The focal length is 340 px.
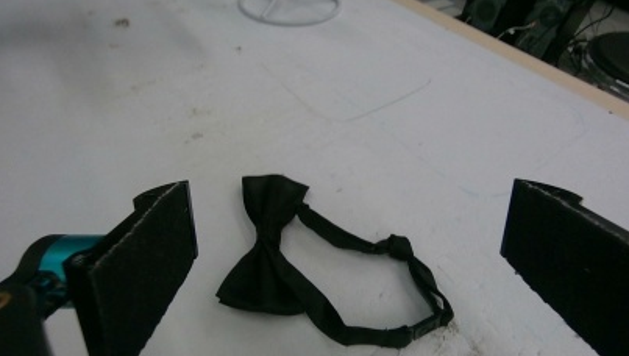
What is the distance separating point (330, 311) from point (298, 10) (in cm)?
39.7

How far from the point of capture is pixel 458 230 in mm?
231

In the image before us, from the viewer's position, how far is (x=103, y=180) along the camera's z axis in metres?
0.247

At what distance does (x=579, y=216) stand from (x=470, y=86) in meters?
0.315

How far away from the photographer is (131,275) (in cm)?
6.4

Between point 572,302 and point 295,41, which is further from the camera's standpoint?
point 295,41

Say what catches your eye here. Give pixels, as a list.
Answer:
- bow tie [294,258]

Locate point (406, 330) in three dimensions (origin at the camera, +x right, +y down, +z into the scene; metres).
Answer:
(0.047, 0.078, 0.172)

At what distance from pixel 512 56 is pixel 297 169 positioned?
12.51 inches

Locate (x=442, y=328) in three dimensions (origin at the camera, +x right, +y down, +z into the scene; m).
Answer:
(0.071, 0.084, 0.188)

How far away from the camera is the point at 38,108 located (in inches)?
11.78

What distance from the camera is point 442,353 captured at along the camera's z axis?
0.179 meters

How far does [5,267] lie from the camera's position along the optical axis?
20.0cm

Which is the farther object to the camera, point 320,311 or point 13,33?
point 13,33

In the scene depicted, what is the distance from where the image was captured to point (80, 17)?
41.6cm

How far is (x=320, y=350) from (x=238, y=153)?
0.517 feet

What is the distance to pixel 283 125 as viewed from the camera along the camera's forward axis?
0.295 metres

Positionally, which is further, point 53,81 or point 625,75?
point 625,75
